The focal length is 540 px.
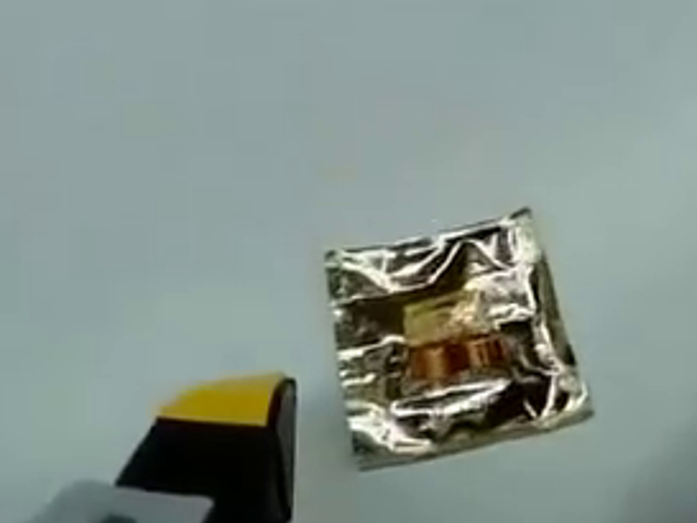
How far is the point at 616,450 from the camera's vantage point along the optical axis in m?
0.128

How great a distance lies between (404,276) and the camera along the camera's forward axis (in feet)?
0.517

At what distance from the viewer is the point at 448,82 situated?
182 millimetres

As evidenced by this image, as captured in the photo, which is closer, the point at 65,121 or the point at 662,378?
the point at 662,378

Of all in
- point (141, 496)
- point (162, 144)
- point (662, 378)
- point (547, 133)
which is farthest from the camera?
point (162, 144)

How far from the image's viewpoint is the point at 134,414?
157 millimetres

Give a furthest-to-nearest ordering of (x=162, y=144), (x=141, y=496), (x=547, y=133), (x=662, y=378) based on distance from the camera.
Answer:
(x=162, y=144) → (x=547, y=133) → (x=662, y=378) → (x=141, y=496)

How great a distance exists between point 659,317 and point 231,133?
0.156 metres

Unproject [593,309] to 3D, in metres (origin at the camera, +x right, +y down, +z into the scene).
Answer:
(0.069, 0.016, 0.143)

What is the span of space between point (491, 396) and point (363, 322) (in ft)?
0.135

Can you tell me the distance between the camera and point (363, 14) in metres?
0.203

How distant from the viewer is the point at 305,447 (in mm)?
145

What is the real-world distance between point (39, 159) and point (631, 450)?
24.0cm

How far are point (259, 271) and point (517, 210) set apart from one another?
0.269 ft

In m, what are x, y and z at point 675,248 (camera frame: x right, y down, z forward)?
(0.099, 0.000, 0.144)

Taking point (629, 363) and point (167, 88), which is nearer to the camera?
point (629, 363)

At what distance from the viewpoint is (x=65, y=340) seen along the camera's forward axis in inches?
6.71

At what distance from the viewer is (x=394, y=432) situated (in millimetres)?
142

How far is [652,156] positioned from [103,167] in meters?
0.202

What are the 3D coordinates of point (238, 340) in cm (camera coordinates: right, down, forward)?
(-3.4, 2.4, 16.0)

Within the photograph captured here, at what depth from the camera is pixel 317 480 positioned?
0.463ft

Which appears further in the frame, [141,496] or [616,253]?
[616,253]

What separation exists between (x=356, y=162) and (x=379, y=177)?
0.033 ft
